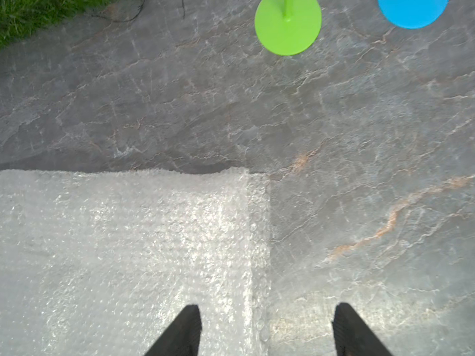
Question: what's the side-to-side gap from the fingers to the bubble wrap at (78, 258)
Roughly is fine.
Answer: 20 centimetres to the left

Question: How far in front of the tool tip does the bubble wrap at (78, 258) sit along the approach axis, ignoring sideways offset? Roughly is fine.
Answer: 13 centimetres

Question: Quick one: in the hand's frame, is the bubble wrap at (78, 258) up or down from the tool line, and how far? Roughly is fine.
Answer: 9 centimetres down

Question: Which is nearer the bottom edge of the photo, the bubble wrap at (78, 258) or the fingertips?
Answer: the fingertips

